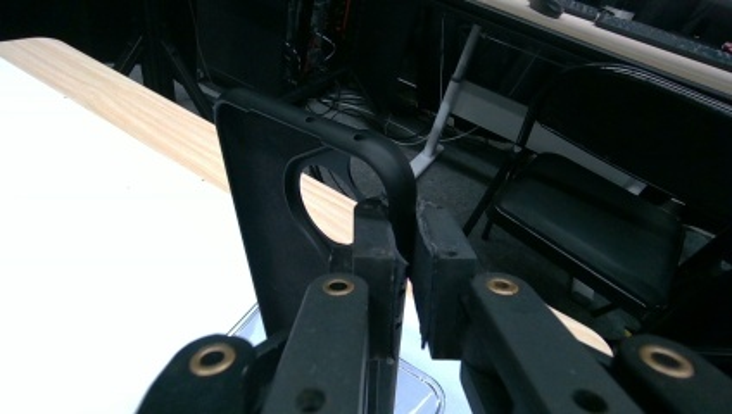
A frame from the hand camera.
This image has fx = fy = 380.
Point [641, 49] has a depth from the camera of 87 centimetres.
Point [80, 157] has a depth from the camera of 34 centimetres.
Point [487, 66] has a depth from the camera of 148 centimetres.
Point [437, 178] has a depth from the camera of 160 centimetres.
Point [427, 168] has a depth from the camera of 164 centimetres.
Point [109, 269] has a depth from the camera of 26 centimetres.
